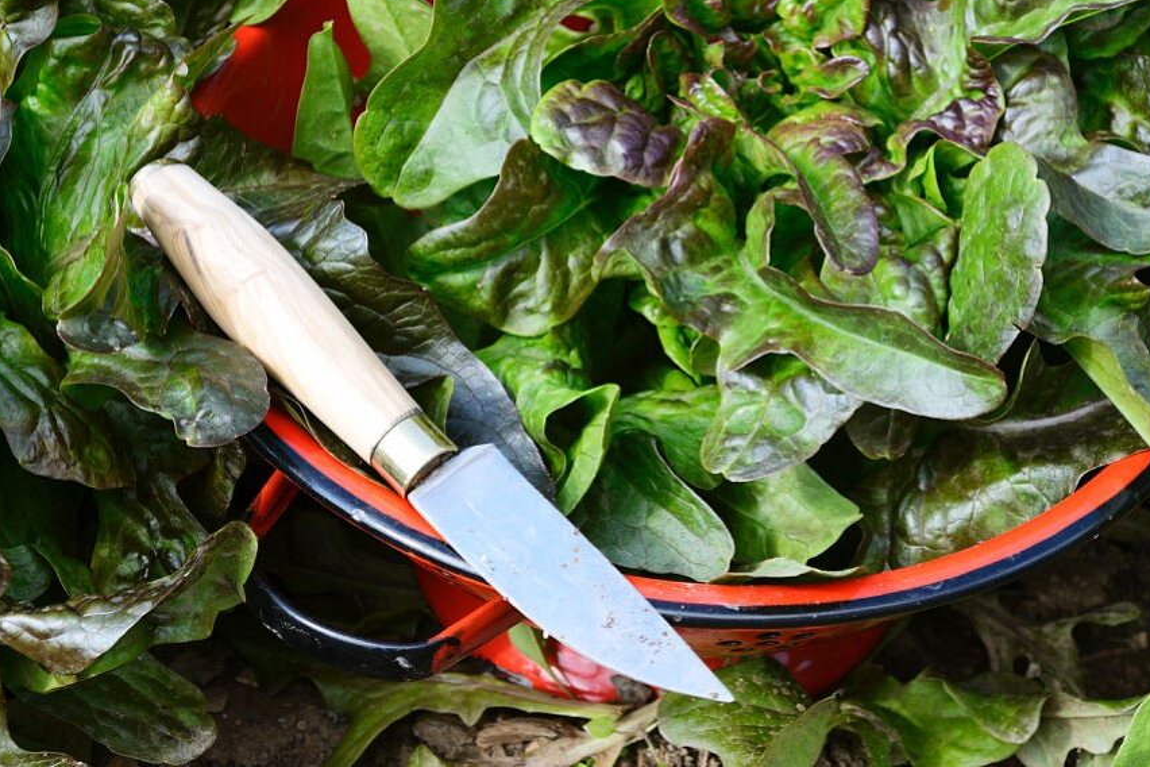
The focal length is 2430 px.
(1) Tell which of the knife @ (408,438) and the wooden knife handle @ (282,319) is physically bigger. Return JSON.
Solution: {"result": "knife"}
(2) Do you know how wide the wooden knife handle @ (282,319) is? Use inches. Return JSON.
Solution: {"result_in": 0.9}
(3) What is the true length of the black rim @ (728,613), not its size in pixels? Use inches. Return JSON.
Solution: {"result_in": 8.9}
